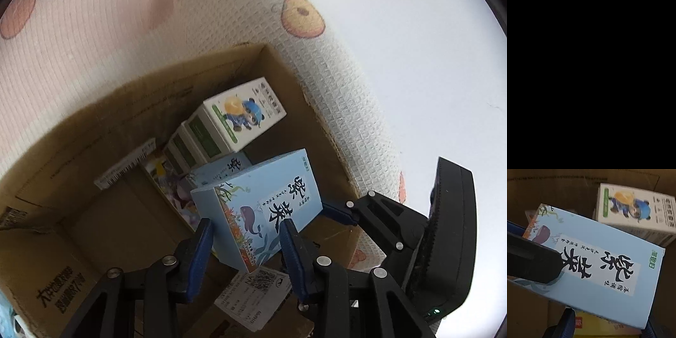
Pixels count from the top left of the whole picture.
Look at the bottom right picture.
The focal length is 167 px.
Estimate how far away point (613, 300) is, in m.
0.10
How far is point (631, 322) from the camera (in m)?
0.10
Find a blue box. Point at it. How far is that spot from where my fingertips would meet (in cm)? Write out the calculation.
Where the fingertips would meet: pixel (606, 312), depth ≈ 12.9 cm
Blue box: pixel (605, 272), depth ≈ 10.4 cm
Ahead = object depth − fingertip depth = 10.4 − 12.9 = -2.5 cm
Right of the fingertips ≈ -0.1 cm
Down from the fingertips ≈ -3.3 cm
Total distance = √(ahead² + right² + down²) = √((-2.5)² + (-0.1)² + (-3.3)²) = 4.1 cm
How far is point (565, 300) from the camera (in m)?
0.10
